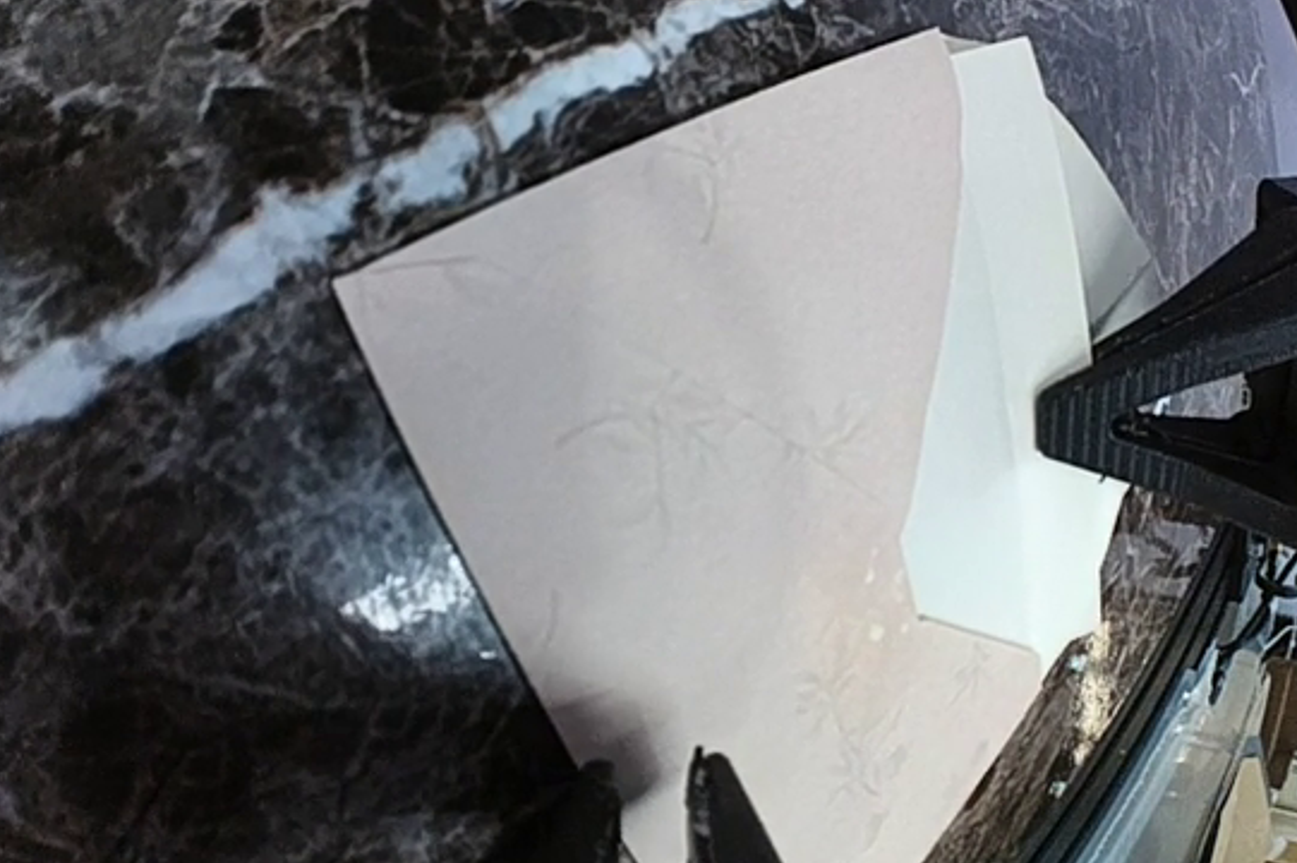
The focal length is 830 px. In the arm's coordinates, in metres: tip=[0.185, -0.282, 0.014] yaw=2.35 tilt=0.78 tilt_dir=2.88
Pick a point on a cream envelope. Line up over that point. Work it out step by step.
Cream envelope: pixel (660, 367)
Where the gripper would land: (631, 774)
Offset right in the picture ≈ 0.005 m
Offset up in the picture ≈ 0.052 m
Picture right, in the arm's axes = (cos(yaw), sin(yaw)) = (cos(2.35), sin(2.35)) = (-0.703, 0.711)
Picture up, in the arm's axes = (-sin(yaw), cos(yaw)) = (-0.711, -0.703)
Move = offset right × picture right + offset up × picture up = 0.005 × (-0.703, 0.711) + 0.052 × (-0.711, -0.703) = (-0.040, -0.033) m
Target = tip + move = (0.185, -0.282) + (-0.040, -0.033) = (0.145, -0.315) m
Distance to move = √((-0.040)² + (-0.033)²) = 0.052 m
Lined up already (within 0.02 m)? 0.052 ≥ 0.02, so no
